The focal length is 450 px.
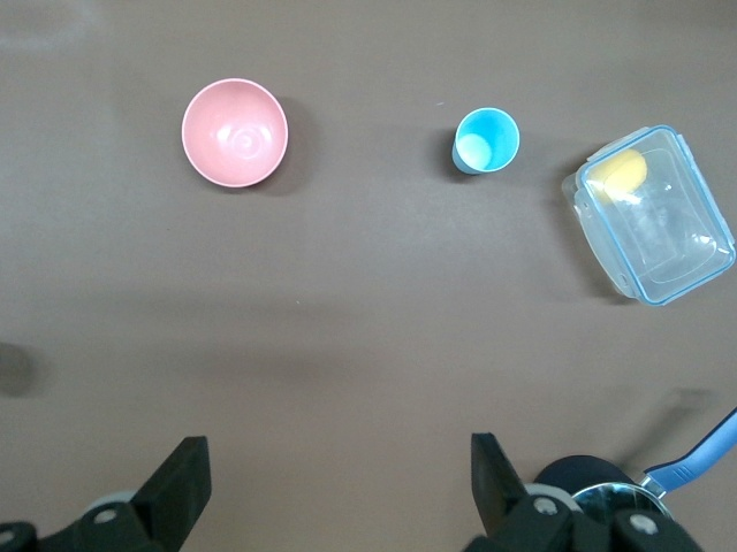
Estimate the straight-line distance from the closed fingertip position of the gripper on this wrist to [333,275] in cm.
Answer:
46.3

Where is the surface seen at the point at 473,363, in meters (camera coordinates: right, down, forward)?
(0.145, 0.122, 0.630)

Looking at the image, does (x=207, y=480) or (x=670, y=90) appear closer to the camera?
(x=207, y=480)

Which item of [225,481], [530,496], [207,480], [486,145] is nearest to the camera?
[530,496]

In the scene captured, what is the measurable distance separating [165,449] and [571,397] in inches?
23.24

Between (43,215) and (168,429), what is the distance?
34.8 centimetres

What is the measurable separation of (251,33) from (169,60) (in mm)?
117

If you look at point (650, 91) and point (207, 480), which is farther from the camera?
point (650, 91)

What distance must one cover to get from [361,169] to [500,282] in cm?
24.8

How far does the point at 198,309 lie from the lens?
624 millimetres

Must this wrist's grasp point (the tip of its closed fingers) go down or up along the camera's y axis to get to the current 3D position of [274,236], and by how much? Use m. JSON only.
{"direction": "up", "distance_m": 0.117}

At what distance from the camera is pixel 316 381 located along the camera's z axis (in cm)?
63.2

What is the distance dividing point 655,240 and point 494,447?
1.819 ft

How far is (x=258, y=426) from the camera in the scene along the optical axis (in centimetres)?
63.8

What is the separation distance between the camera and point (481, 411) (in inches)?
25.03

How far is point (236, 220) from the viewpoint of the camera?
0.614 meters

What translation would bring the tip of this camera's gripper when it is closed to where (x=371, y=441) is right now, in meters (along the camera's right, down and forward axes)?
(0.011, 0.175, 0.475)

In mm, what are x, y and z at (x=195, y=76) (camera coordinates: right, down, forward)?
(-239, -273, 599)

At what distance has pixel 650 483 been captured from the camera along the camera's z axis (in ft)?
1.866

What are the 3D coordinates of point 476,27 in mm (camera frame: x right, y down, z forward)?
(141, -337, 594)

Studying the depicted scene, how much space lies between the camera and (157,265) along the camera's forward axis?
620 millimetres

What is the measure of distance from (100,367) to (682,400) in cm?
83.4

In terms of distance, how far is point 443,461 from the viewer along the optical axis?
64.2cm

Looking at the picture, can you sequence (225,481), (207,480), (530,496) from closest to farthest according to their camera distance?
(530,496)
(207,480)
(225,481)

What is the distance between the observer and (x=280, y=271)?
620 mm

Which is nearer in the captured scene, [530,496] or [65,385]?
[530,496]

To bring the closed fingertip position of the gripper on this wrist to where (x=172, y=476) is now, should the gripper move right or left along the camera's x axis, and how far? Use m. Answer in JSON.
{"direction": "left", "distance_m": 0.044}
